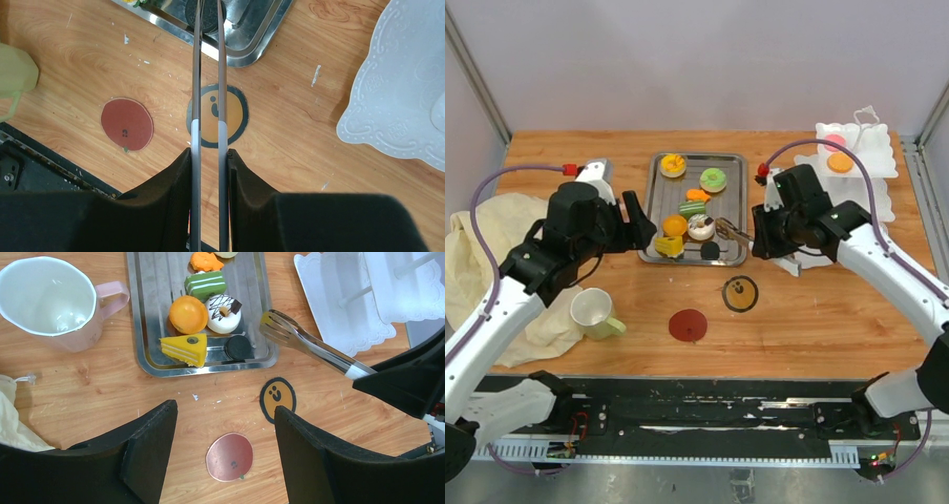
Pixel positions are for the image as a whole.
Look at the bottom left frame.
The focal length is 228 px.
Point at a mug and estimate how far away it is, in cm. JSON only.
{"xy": [47, 299], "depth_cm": 27.7}
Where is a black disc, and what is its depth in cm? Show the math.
Pixel: (238, 347)
Opposite edges: (235, 336), (241, 360)
Apparent span = √((241 − 235)² + (360 − 336)²) = 25 px
True span ≈ 4.5 cm
Depth = focal length × true span ÷ apparent span = 228 × 4.5 ÷ 25 = 41.0 cm
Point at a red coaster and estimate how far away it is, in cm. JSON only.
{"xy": [229, 456], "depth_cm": 38.9}
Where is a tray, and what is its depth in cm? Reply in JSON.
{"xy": [141, 347], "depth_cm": 35.0}
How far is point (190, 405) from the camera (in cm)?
37.6
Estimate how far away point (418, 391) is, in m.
0.248
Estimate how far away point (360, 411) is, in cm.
51.9
